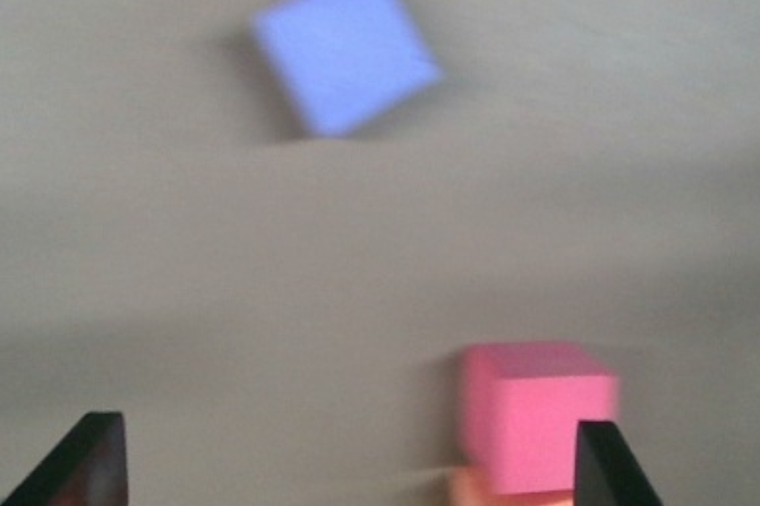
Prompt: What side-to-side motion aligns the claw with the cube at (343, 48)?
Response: Left by 1.6 cm.

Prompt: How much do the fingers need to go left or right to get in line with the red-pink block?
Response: Right by 7.4 cm.

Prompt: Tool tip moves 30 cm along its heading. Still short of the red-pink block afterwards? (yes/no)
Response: No.

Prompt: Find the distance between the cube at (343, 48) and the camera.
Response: 35.5 cm.

